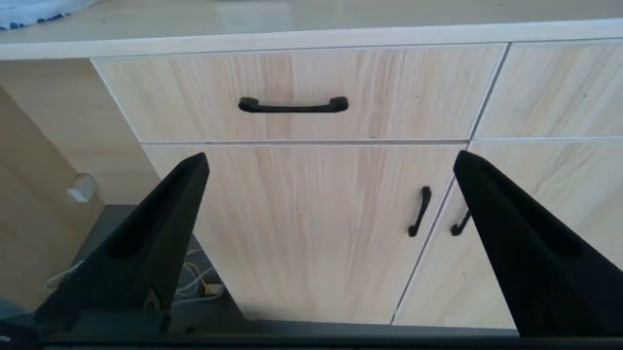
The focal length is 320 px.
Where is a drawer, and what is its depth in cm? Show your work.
Pixel: (414, 87)
Endpoints: (118, 102), (485, 91)
Apparent size = √((485 − 118)² + (102 − 91)²) = 367 px
Real size ≈ 42.8 cm
Depth = focal length × real size ÷ apparent size = 320 × 42.8 ÷ 367 = 37.3 cm
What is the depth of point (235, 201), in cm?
52.7
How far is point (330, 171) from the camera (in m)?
0.462
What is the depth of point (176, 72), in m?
0.353
